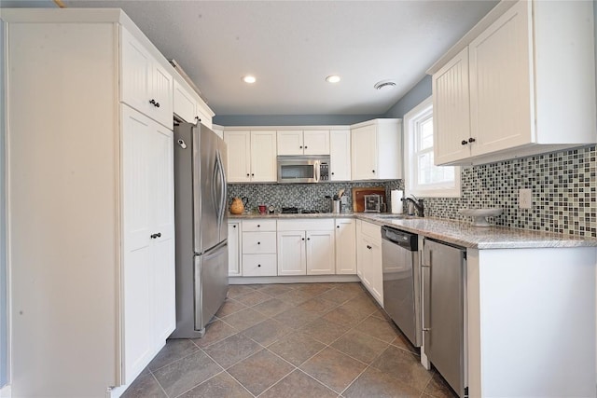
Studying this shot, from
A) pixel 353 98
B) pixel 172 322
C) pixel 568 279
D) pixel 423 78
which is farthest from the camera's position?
pixel 353 98

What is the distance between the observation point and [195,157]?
198 cm

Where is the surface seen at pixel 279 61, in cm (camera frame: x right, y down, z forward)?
(-18, -129, 231)

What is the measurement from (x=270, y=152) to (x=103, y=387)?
2903 millimetres

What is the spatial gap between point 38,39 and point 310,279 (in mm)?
3159

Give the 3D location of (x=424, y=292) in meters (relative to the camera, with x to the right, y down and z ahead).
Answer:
(0.82, 0.60, 1.61)

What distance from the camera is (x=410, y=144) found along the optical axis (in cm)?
315

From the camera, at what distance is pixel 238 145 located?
3.59 m

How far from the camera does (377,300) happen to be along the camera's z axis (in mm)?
2521

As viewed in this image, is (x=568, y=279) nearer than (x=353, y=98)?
Yes

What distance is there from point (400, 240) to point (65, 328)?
210 centimetres

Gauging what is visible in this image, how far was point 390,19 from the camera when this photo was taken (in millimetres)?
1780

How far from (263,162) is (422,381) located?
9.68 feet

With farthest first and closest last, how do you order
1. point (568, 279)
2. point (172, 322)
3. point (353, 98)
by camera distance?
point (353, 98), point (172, 322), point (568, 279)

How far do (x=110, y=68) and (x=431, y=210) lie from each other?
2.93 meters

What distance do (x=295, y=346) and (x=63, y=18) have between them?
2.46 m

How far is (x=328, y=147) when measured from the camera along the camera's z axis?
3613 mm

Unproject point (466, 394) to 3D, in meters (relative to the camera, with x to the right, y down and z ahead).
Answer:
(0.86, 1.00, 1.27)

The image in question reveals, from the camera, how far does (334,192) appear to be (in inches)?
152

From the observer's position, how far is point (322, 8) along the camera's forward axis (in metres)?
1.67

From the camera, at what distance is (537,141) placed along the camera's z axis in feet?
3.89

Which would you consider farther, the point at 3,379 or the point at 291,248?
the point at 291,248

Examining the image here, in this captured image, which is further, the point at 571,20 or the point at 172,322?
the point at 172,322
